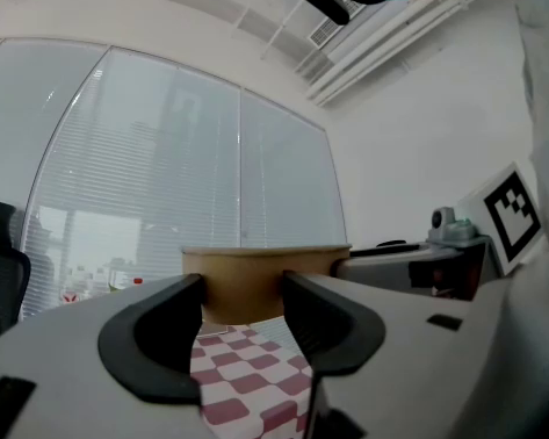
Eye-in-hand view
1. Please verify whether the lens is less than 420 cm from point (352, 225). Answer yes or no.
Yes.
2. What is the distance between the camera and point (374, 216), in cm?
168.2
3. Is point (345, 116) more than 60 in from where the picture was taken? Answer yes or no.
Yes.
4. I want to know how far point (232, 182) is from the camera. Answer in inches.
39.8
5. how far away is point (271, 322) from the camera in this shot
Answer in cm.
99.6
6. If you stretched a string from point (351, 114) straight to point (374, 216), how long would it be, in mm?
1265
